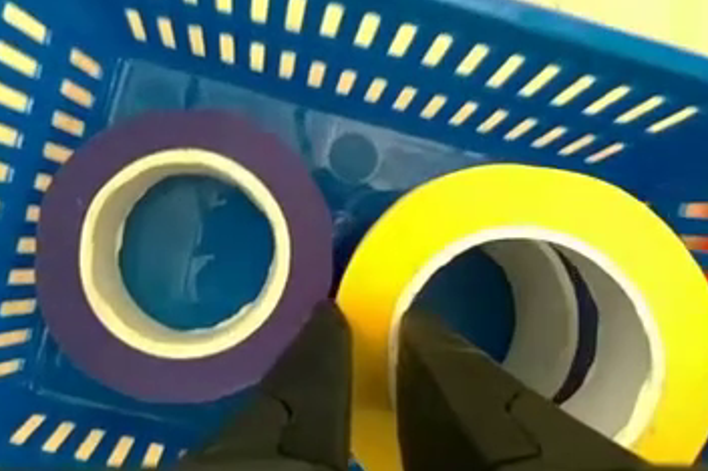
fingertips to the purple roll @ column 184, row 256 along approach axis ... 2.0 inches
the purple roll @ column 184, row 256 left/right of gripper ... left
